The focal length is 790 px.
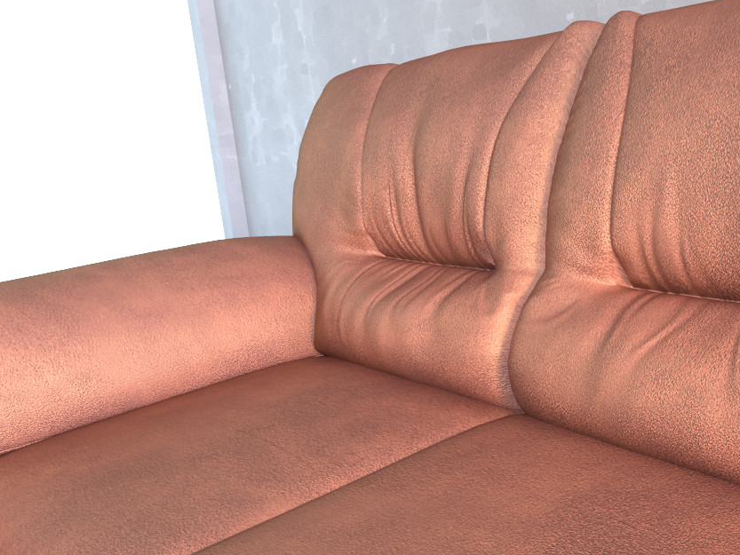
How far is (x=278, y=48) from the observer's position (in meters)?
3.46

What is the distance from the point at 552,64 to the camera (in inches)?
44.7

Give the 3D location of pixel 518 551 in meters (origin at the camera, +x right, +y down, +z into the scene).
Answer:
(0.14, 0.25, 0.72)

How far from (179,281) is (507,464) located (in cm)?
76

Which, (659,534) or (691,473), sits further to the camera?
(691,473)

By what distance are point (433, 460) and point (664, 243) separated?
38 cm

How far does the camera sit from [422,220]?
4.28ft

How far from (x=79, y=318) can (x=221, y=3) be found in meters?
2.84

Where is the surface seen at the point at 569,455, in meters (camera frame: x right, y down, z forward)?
(0.23, 0.21, 0.90)

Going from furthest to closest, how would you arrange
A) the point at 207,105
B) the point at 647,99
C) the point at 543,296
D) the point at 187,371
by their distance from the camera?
the point at 207,105 → the point at 187,371 → the point at 543,296 → the point at 647,99

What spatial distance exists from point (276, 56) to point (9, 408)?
8.45ft

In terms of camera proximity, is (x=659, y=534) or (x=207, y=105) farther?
(x=207, y=105)

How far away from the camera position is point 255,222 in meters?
3.98

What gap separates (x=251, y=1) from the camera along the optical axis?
11.7 feet

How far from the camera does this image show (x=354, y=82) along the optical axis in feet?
5.07

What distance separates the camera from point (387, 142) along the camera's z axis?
1354 millimetres

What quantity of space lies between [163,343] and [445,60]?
684mm

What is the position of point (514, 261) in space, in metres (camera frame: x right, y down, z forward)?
(0.21, -0.02, 1.12)

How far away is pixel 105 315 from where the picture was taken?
1.32m

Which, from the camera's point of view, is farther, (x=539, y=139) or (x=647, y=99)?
(x=539, y=139)

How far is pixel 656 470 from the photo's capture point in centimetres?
85

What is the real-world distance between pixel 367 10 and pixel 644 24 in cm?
203

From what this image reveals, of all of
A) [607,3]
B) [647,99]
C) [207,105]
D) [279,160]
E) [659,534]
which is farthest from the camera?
[207,105]
